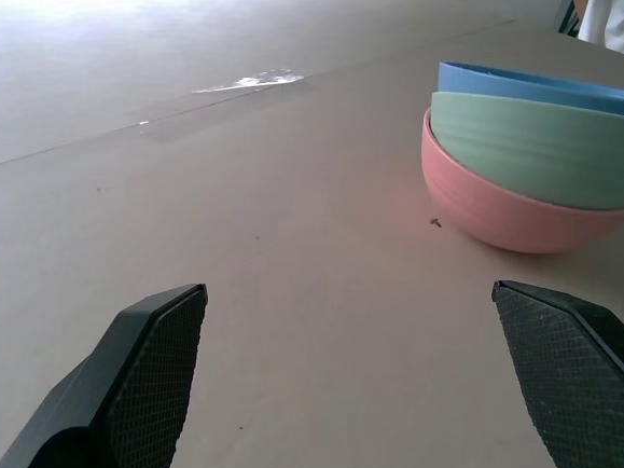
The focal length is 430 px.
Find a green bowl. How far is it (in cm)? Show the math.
Position in the image: (555, 154)
Endpoints: (535, 199), (550, 104)
Size in the image = √((550 − 535)² + (199 − 104)²) = 96 px
Physical size ≈ 4.5 cm
Distance from the camera = focal length × physical size / size in the image = 430 × 4.5 / 96 = 20.2 cm
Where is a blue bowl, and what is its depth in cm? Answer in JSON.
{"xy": [469, 79], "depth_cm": 20.9}
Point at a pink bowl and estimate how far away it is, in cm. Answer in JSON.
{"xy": [510, 220], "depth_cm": 22.3}
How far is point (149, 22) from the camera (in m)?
0.496
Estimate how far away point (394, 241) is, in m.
0.254
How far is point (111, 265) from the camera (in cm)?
21.8
